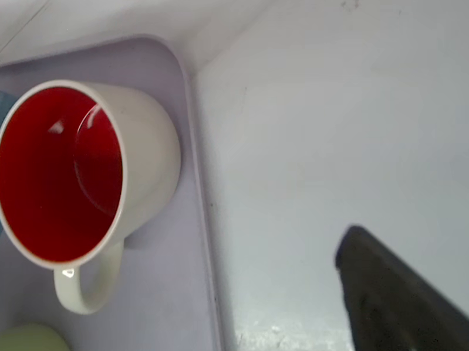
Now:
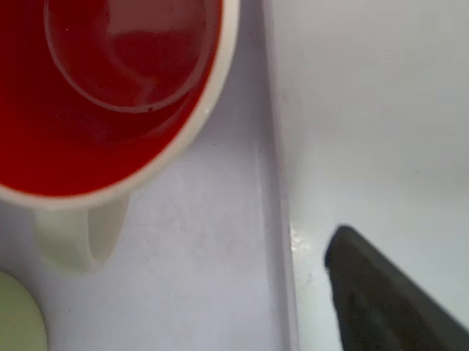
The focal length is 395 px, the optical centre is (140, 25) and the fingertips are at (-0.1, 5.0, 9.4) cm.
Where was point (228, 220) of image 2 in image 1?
[187, 294]
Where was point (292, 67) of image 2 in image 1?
[220, 185]
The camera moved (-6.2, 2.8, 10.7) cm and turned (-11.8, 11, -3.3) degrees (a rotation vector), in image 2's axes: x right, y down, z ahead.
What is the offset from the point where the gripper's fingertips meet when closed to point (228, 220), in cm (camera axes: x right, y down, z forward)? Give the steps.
Same point in image 1: (187, 294)
Lens distortion: small
Corrected for the turn = (187, 294) rotated by (11.8, -11, 3.3) degrees = (98, 188)
Disparity in x = 98 - 228 = -130 px
Pixels from centre = 98 - 140 = -42 px
Depth = (focal length × move right - pixels from centre × move ahead) / disparity = (395 × (-6.2) - (-42) × 10.7) / (-130) = (-2449 - (-449.4)) / (-130) = -1999.6 / (-130) = 15.4 cm
Right of the camera ≈ 3.5 cm
Down from the camera ≈ 7.1 cm
From the fingertips = (right, down, depth) - fingertips = (3.5, 7.1, 15.4) - (-0.1, 5.0, 9.4) = (3.6, 2.1, 6.0) cm
Would closing now pinch that exact spot? no
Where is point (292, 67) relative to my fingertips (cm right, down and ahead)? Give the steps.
Same point in image 1: (220, 185)
Lens distortion: small
Corrected for the turn = (220, 185) rotated by (11.8, -11, 3.3) degrees = (134, 96)
Disparity in x = 134 - 292 = -158 px
Pixels from centre = 134 - 140 = -6 px
Depth = (focal length × move right - pixels from centre × move ahead) / disparity = (395 × (-6.2) - (-6) × 10.7) / (-158) = (-2449 - (-64.2)) / (-158) = -2384.8 / (-158) = 15.1 cm
Right of the camera = (x - centre x) × depth / focal length = (292 - 140) × 15.1 / 395 = 5.8 cm
Down from the camera = (y - centre y) × depth / focal length = (67 - 25) × 15.1 / 395 = 1.6 cm
From the fingertips = (right, down, depth) - fingertips = (5.8, 1.6, 15.1) - (-0.1, 5.0, 9.4) = (5.9, -3.4, 5.7) cm
Would closing now pinch that exact spot? no
